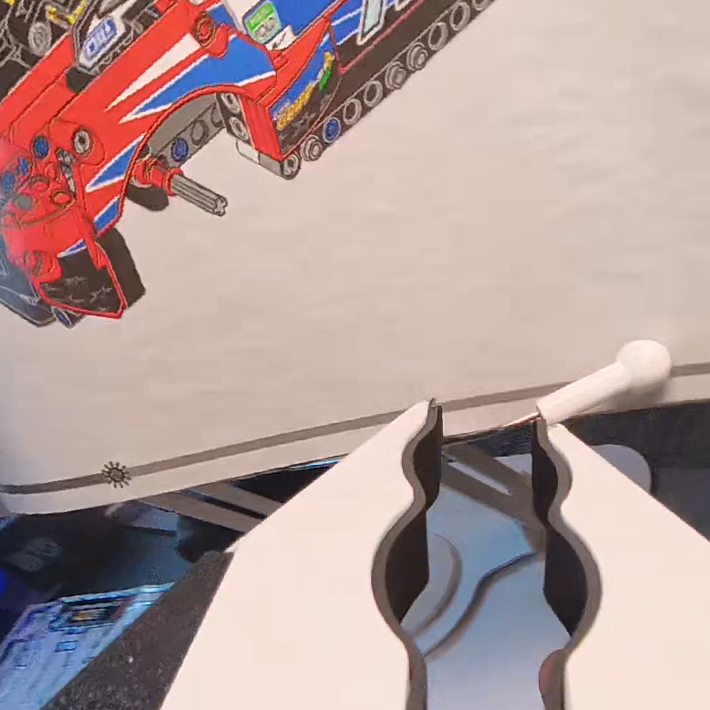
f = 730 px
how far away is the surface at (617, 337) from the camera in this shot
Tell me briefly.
From where the picture was taken, the surface at (617, 337) is about 0.131 meters away.

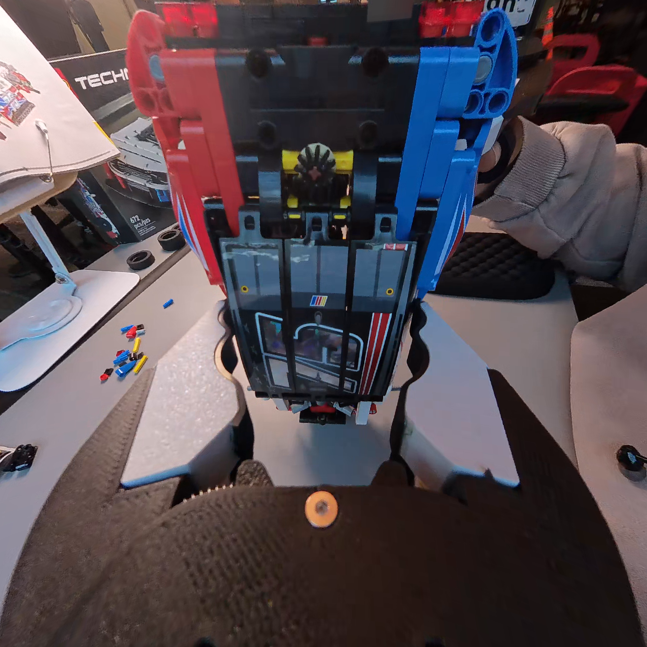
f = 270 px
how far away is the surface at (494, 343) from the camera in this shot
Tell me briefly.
From where the picture was taken, the surface at (494, 343) is about 0.293 meters away.

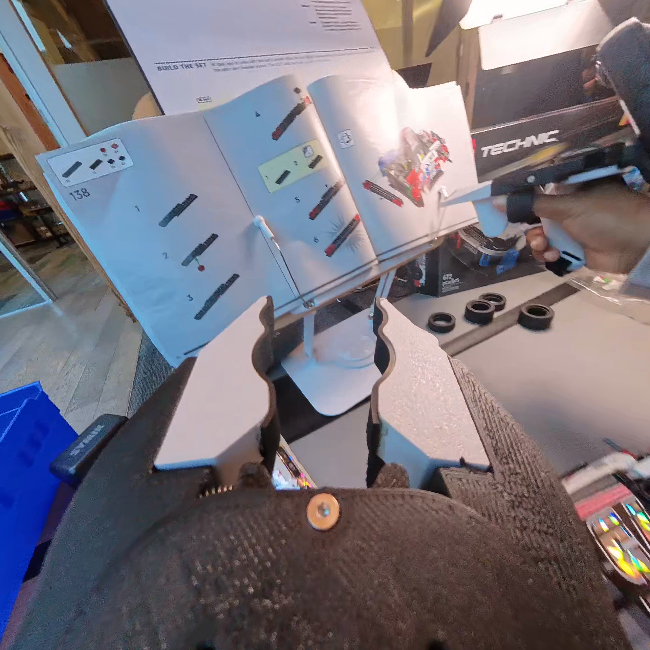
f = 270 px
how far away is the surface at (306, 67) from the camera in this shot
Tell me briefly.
From where the picture was taken, the surface at (306, 67) is about 0.297 meters away.

